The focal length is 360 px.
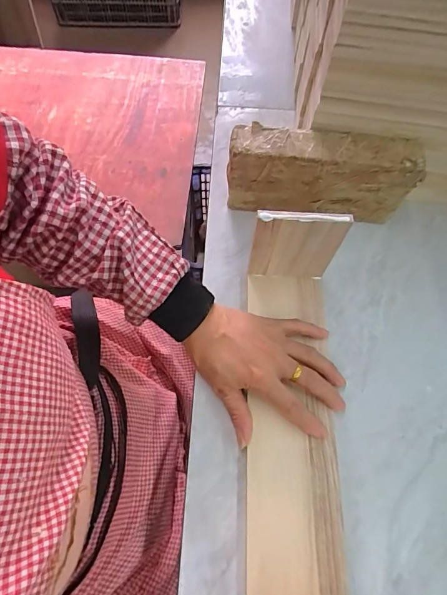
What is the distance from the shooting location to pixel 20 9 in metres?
1.599

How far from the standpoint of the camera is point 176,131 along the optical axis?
0.861 m

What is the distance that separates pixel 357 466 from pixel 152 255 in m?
0.284

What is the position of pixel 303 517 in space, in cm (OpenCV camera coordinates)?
(7.3, 20.0, 32.9)

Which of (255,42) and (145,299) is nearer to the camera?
(145,299)

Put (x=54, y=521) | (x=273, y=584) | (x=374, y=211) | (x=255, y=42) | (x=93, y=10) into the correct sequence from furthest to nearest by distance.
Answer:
(x=93, y=10), (x=255, y=42), (x=374, y=211), (x=273, y=584), (x=54, y=521)

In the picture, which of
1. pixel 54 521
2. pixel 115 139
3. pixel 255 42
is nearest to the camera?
pixel 54 521

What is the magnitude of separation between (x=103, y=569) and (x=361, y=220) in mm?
467

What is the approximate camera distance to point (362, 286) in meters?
0.431

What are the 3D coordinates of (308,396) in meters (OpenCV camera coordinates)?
(0.087, 0.101, 0.368)

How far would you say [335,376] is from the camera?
1.218ft

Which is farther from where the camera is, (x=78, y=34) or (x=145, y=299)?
(x=78, y=34)

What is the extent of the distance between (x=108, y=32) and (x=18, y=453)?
206.9cm

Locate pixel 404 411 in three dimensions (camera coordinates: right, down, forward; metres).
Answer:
(0.188, 0.118, 0.375)

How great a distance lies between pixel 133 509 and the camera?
0.353 metres

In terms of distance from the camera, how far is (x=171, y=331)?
355 millimetres

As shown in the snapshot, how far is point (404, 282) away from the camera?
437 mm

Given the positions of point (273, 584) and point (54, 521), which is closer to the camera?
point (54, 521)

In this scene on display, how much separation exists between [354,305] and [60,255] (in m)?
0.316

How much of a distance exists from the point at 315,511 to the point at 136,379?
0.223 m

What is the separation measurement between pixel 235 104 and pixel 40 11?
1.697 m

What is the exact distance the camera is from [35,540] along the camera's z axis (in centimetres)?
16.6

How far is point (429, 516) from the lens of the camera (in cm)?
33.4
